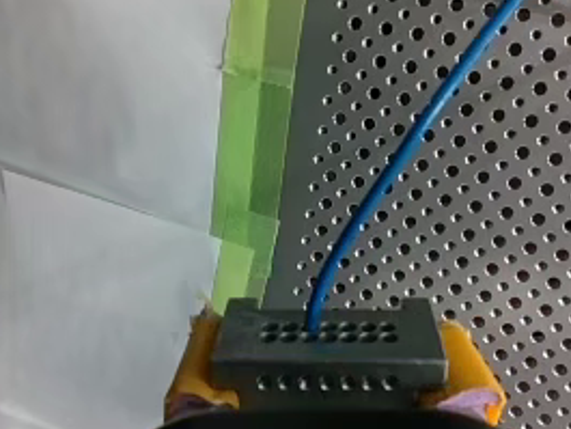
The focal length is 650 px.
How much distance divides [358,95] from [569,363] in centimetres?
23.1

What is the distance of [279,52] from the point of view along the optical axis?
1.435ft

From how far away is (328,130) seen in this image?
1.445 ft

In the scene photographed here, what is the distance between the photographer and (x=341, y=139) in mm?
439

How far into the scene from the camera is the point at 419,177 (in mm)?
430

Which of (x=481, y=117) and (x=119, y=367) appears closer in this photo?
(x=481, y=117)

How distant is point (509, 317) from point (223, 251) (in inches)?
8.33

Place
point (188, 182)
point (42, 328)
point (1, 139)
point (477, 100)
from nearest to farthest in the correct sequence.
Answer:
point (477, 100)
point (188, 182)
point (1, 139)
point (42, 328)

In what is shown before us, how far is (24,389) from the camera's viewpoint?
23.87 inches

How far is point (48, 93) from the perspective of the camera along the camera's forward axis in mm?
504

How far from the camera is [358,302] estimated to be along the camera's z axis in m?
0.466

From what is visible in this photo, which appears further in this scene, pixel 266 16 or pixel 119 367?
pixel 119 367

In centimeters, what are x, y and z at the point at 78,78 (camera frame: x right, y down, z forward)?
(-15.1, -9.9, 49.0)

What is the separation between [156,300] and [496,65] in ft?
1.012

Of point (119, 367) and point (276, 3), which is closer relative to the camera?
point (276, 3)

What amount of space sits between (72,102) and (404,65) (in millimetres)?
248

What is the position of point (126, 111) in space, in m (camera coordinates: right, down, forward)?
(-0.116, -0.075, 0.484)

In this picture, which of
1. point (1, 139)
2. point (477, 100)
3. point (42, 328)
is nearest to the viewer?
point (477, 100)

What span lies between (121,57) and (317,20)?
0.146 m

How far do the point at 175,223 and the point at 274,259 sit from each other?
0.082 meters

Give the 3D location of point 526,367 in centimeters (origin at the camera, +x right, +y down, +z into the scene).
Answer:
(16.9, 10.7, 44.2)

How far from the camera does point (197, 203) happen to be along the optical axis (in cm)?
48.4

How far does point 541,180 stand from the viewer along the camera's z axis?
40.7 centimetres
